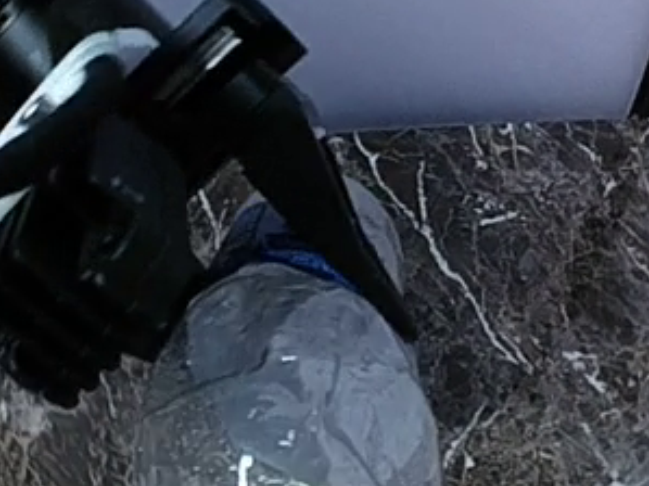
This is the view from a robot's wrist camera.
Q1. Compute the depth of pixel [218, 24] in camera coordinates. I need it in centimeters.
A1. around 16.5 centimeters

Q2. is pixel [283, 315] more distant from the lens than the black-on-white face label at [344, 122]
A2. I can't see the black-on-white face label here.

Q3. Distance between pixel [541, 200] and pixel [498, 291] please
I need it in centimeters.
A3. around 12.6 centimeters

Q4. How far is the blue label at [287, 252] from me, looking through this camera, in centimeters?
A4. around 17.9 centimeters

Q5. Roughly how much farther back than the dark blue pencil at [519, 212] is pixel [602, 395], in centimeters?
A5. This image doesn't seem to have a dark blue pencil in it.

